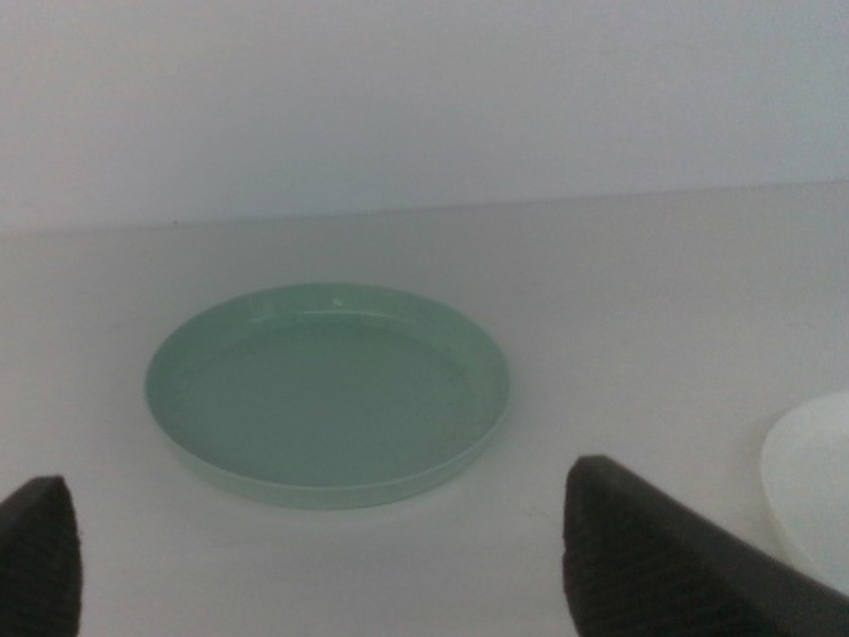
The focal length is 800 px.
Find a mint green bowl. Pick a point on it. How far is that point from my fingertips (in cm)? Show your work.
Where the fingertips would meet: at (336, 515), depth: about 11.9 cm
Mint green bowl: at (328, 386), depth: about 42.5 cm
Forward = object depth - fingertip depth = 42.5 - 11.9 = 30.6 cm
Right of the fingertips: about 0.5 cm
Down from the fingertips: about 0.5 cm
Straight-line distance = sqrt(forward^2 + right^2 + down^2) = sqrt(30.6^2 + 0.5^2 + 0.5^2) = 30.6 cm
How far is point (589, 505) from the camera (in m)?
0.108
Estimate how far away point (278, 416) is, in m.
0.402
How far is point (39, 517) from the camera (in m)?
0.101
